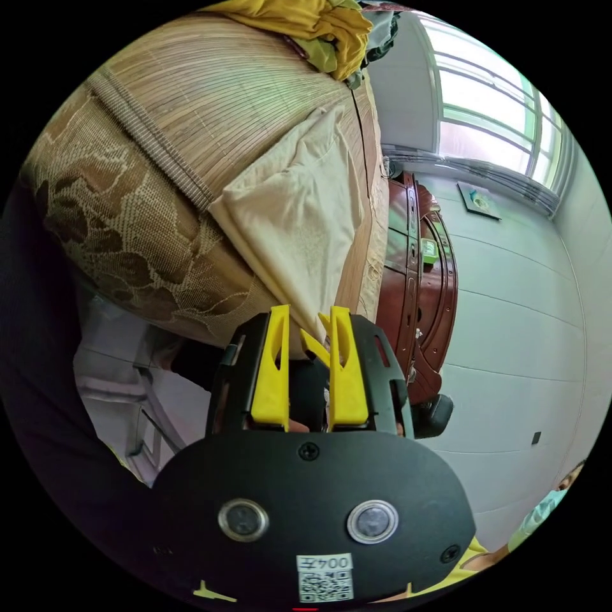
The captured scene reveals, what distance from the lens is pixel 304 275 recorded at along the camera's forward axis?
30.2 centimetres

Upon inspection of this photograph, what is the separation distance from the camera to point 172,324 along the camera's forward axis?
9.13 inches

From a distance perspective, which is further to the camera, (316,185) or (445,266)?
(445,266)

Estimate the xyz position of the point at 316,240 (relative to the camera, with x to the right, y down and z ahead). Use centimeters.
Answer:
(1.2, -13.1, 31.5)

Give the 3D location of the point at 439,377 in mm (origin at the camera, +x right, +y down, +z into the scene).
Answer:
(1145, 581, 1279)

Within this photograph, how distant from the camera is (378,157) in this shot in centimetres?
140.0

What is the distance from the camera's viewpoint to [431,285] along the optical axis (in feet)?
5.16

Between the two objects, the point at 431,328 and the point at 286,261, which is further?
the point at 431,328

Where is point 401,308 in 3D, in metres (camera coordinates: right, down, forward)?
(0.738, -0.024, 1.343)

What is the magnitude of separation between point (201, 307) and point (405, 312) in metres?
1.45

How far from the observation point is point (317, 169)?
0.26 m

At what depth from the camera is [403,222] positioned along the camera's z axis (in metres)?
1.65

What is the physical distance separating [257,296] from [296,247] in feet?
0.32

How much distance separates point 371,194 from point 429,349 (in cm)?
140.2

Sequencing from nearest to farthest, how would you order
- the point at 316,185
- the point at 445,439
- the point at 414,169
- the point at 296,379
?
the point at 316,185
the point at 296,379
the point at 445,439
the point at 414,169

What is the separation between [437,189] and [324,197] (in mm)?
3278

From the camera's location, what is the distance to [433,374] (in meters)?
1.31

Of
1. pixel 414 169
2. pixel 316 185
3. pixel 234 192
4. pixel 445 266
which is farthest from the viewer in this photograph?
pixel 414 169

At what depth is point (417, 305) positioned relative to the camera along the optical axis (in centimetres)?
136.4

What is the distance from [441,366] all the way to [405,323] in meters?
0.58

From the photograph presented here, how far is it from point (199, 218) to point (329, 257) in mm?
308

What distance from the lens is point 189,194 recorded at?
11.5cm

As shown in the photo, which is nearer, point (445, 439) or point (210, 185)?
point (210, 185)
